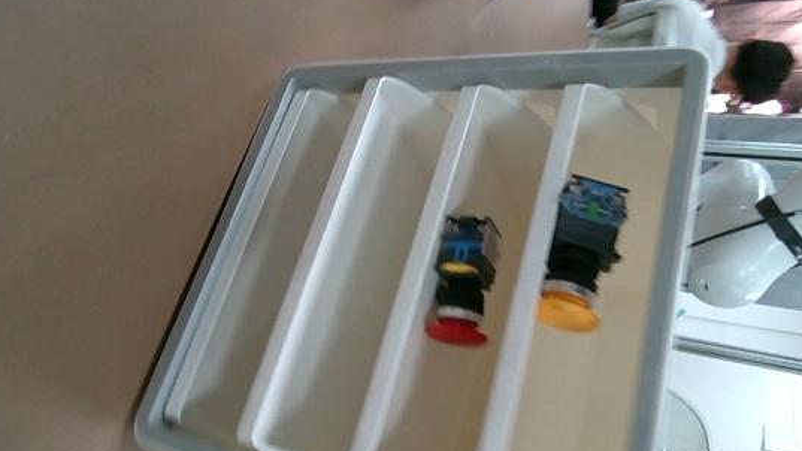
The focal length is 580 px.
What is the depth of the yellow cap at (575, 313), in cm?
29.0
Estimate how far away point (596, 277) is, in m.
0.305
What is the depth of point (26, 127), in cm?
27.8
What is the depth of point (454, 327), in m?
0.342
